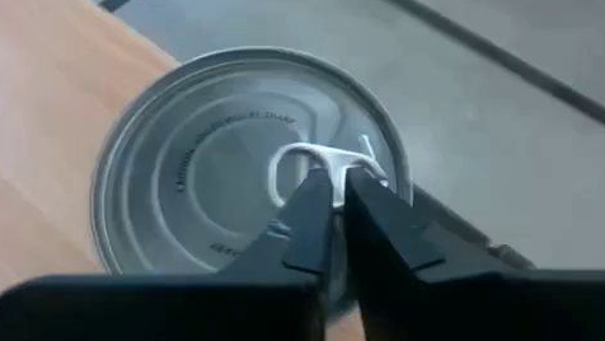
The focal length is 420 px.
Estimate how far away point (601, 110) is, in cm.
139.4
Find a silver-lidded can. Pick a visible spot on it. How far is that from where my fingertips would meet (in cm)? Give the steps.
Where the fingertips would meet: at (349, 193), depth ≈ 10.9 cm
Silver-lidded can: at (184, 206), depth ≈ 12.6 cm
Ahead = object depth − fingertip depth = 12.6 − 10.9 = 1.7 cm
Right of the fingertips ≈ -4.8 cm
Down from the fingertips ≈ 0.7 cm
Total distance = √(ahead² + right² + down²) = √(1.7² + (-4.8)² + 0.7²) = 5.1 cm
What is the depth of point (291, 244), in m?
0.07
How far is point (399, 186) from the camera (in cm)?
12.2
